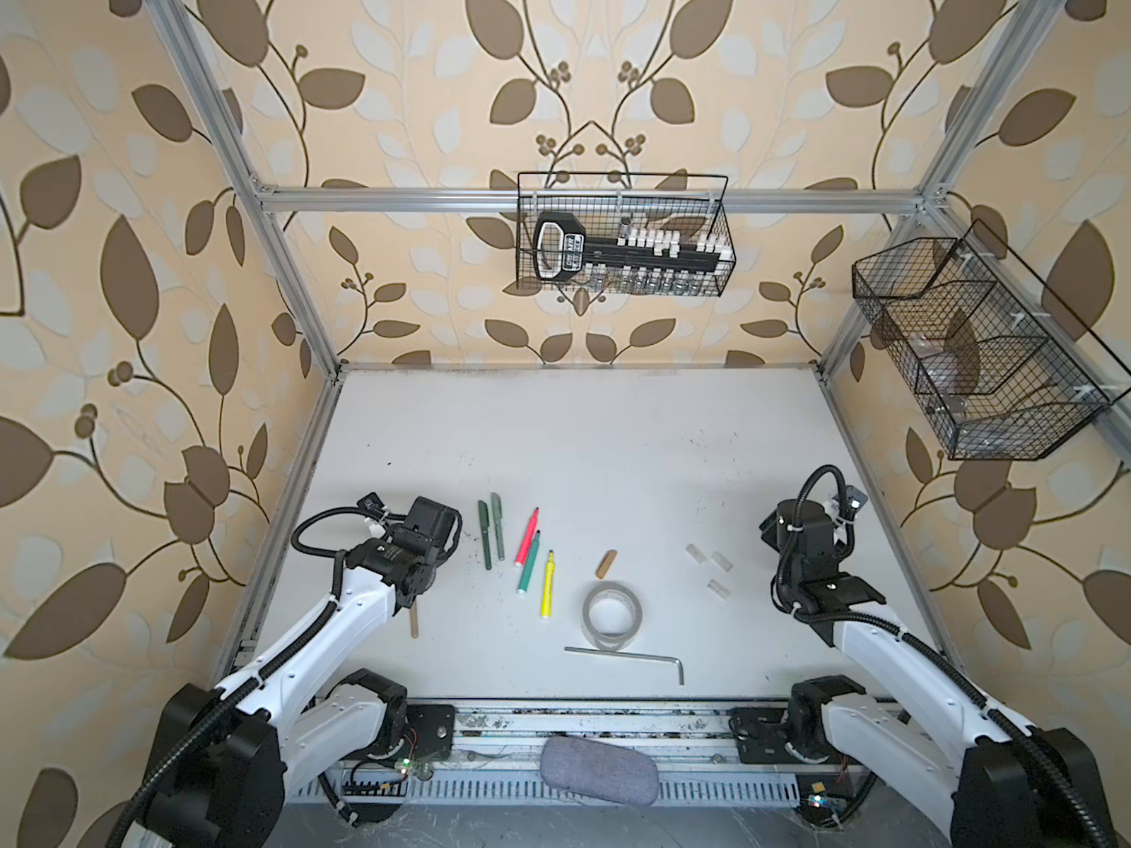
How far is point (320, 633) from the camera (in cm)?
49.4
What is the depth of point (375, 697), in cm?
64.3
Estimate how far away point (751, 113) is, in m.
0.835
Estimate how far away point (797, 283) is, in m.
1.086
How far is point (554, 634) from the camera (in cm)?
85.4
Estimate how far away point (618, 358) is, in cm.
124.6
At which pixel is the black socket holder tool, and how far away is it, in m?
(563, 251), 0.852 m
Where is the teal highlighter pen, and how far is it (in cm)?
(534, 548), 93.8 cm
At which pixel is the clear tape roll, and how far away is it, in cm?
(613, 615), 86.3 cm
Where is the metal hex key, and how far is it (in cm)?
(630, 655), 82.3 cm
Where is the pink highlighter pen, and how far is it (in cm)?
(522, 553), 92.4 cm
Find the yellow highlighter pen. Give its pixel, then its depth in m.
(548, 586), 0.890 m
